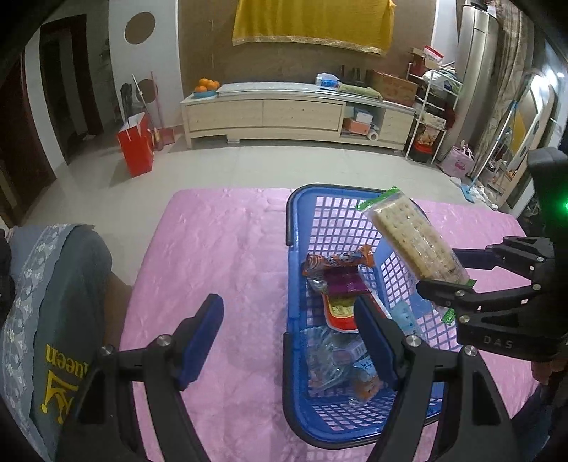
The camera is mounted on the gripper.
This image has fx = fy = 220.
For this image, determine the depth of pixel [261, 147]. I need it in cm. Roughly 142.7 centimeters
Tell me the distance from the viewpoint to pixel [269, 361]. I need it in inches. Roughly 9.5 inches
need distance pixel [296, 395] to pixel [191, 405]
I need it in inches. Roughly 6.9 inches
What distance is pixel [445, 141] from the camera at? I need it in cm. Roughly 135.0 centimeters
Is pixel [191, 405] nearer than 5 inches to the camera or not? No
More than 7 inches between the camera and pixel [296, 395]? No
